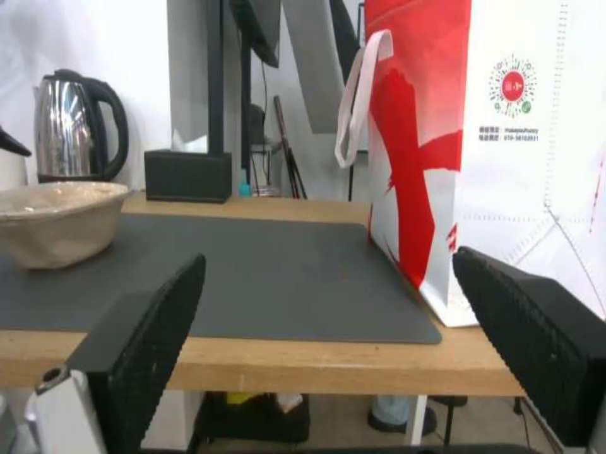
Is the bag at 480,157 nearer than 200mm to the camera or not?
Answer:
Nope.
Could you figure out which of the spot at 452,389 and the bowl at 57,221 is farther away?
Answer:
The bowl at 57,221 is further away.
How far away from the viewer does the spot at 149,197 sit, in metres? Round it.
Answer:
Maybe 0.79m.
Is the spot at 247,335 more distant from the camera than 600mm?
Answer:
Nope.
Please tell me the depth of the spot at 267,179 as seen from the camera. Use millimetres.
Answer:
Approximately 2191mm.
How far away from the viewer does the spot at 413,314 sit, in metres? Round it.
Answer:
Depth: 0.35m.
